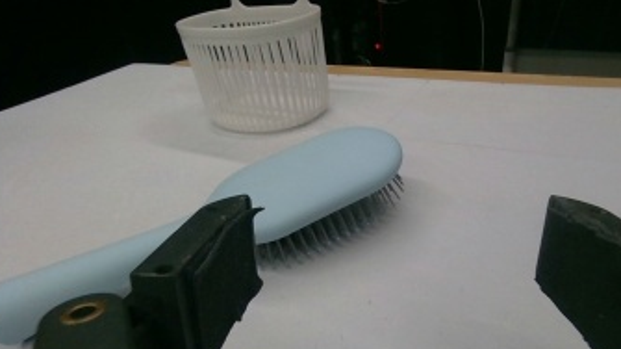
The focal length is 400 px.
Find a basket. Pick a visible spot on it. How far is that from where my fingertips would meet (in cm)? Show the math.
Where the fingertips would meet: pixel (396, 233), depth ~ 11.2 cm
Basket: pixel (254, 71), depth ~ 33.4 cm
Ahead = object depth - fingertip depth = 33.4 - 11.2 = 22.2 cm
Right of the fingertips ~ -10.0 cm
Down from the fingertips ~ -12.1 cm
Total distance = sqrt(ahead**2 + right**2 + down**2) = sqrt(22.2**2 + (-10.0)**2 + (-12.1)**2) = 27.2 cm
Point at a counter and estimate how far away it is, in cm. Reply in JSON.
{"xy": [490, 201], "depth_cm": 25.4}
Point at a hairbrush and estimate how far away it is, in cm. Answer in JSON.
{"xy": [288, 197], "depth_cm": 20.6}
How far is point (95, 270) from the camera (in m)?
0.197
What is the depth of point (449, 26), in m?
1.594
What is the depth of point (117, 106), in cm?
48.2
